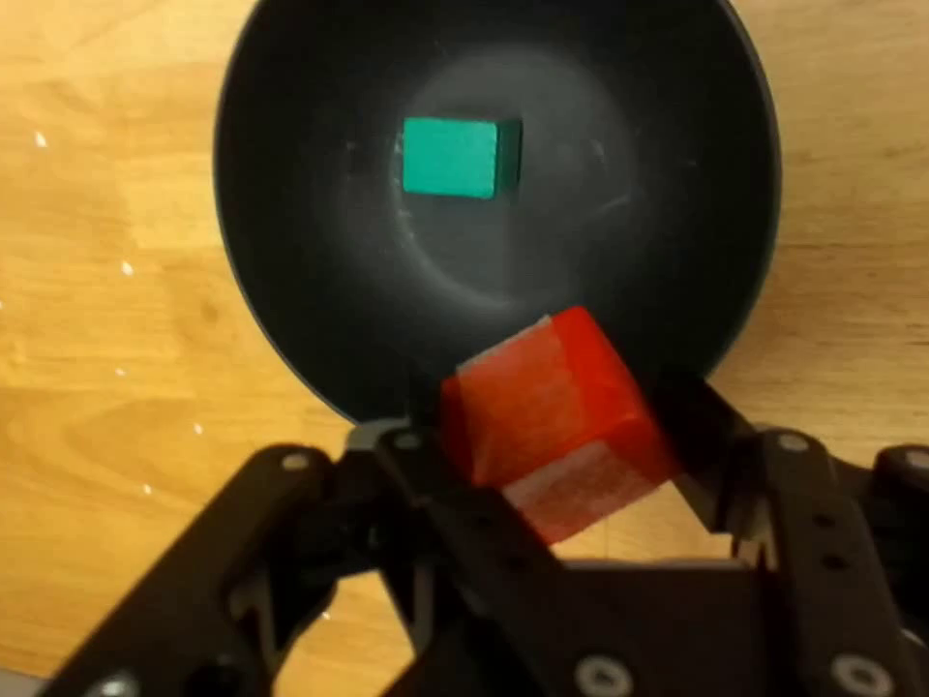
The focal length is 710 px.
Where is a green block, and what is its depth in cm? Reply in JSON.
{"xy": [461, 153], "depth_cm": 23.2}
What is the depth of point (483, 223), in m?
0.275
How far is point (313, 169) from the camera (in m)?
0.265
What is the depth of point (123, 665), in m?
0.076
